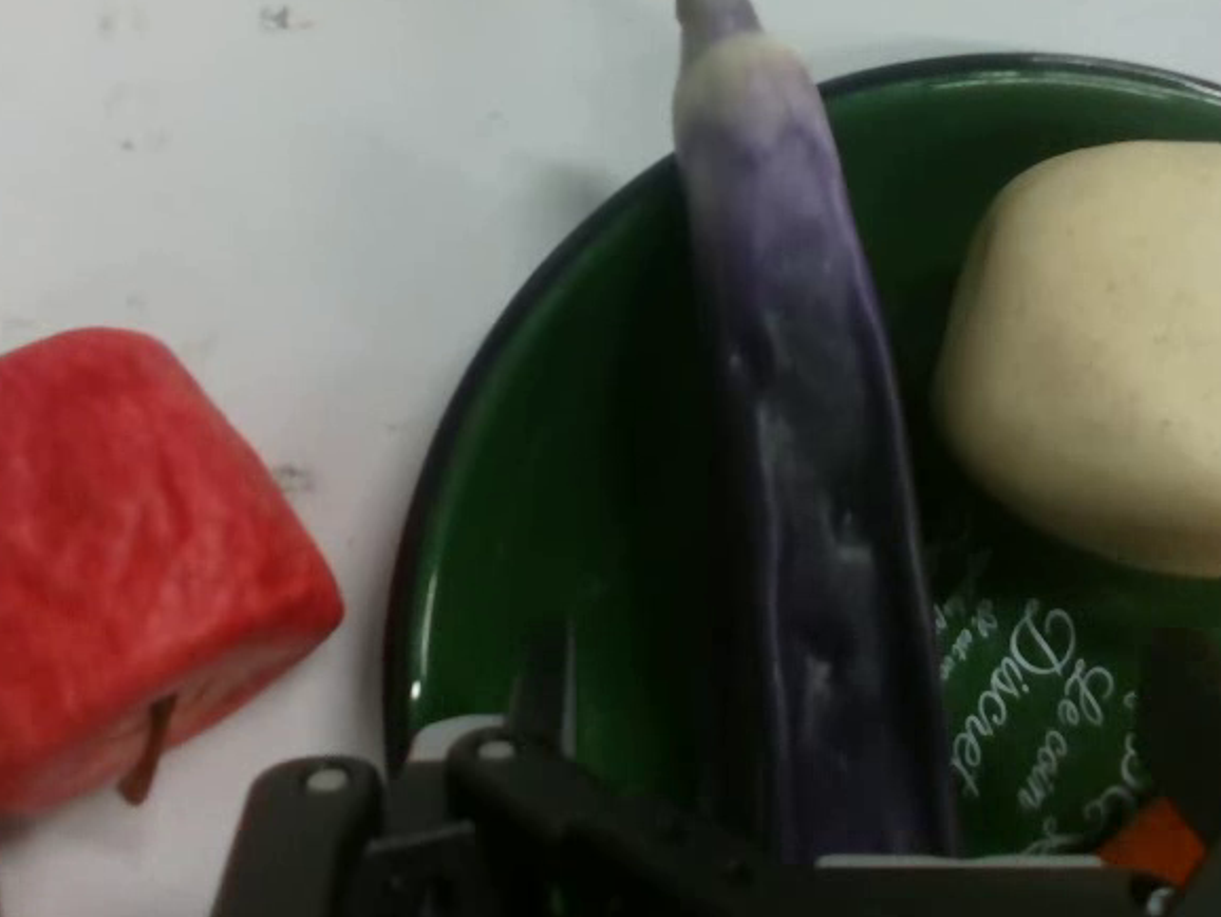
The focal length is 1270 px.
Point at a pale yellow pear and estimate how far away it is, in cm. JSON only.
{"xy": [1152, 362], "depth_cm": 19.3}
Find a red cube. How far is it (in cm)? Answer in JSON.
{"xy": [117, 554], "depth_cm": 18.6}
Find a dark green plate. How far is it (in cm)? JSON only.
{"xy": [508, 554], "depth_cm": 22.1}
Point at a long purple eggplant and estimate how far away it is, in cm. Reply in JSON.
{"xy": [803, 448], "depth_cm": 19.6}
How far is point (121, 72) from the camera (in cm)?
27.4
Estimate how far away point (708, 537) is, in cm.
22.8
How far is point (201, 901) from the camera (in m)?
0.231
